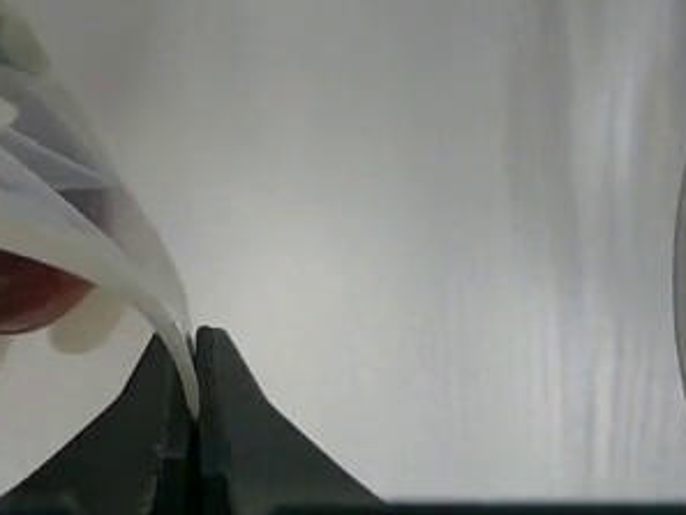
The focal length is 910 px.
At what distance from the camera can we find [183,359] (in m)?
0.124

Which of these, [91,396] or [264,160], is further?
[91,396]

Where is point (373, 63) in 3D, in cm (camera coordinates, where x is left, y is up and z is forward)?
(-1.0, 7.0, 32.8)

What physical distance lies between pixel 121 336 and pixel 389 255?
11.9 centimetres

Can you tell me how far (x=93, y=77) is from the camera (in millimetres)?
352

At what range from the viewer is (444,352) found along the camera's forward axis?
0.349 meters

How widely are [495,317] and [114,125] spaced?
0.540 ft

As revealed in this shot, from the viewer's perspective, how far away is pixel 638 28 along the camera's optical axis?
30.7cm

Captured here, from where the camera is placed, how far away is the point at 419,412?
0.357m

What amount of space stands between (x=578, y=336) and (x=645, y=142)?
0.071 meters

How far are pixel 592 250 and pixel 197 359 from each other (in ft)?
0.751

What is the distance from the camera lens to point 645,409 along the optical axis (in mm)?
338

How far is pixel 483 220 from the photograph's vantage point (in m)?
0.334

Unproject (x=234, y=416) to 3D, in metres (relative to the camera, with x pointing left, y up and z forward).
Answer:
(0.012, -0.018, 0.102)

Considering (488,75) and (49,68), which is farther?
(49,68)

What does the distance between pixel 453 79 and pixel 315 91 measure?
50 millimetres

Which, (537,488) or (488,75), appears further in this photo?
(537,488)

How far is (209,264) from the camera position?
0.361 metres

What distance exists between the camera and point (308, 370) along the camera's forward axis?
36.3 centimetres

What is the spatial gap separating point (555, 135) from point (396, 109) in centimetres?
5.5

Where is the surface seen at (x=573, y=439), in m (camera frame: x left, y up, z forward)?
(-0.083, -0.066, 0.347)

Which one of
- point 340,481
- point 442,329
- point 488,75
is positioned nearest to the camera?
point 340,481

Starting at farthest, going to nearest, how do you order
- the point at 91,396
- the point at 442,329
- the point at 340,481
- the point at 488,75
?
the point at 91,396 > the point at 442,329 > the point at 488,75 > the point at 340,481
